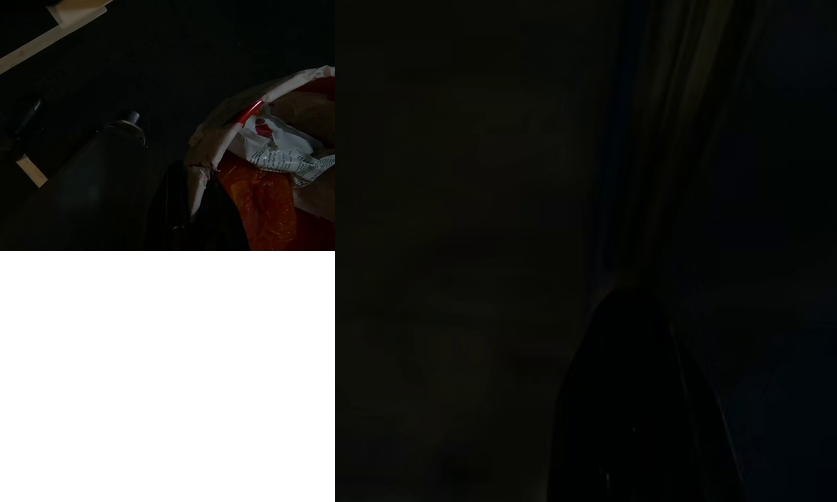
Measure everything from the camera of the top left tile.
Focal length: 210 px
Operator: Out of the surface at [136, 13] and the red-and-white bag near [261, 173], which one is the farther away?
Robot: The surface at [136, 13], by depth.
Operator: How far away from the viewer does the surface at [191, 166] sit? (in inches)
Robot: The surface at [191, 166] sits about 3 in away.
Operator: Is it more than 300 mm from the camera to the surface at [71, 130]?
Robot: Yes.
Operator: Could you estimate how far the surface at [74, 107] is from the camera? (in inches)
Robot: Estimated at 25 in.
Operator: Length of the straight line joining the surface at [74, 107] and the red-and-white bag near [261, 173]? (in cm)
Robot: Approximately 60 cm.
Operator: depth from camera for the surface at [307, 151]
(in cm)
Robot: The surface at [307, 151] sits about 15 cm away.
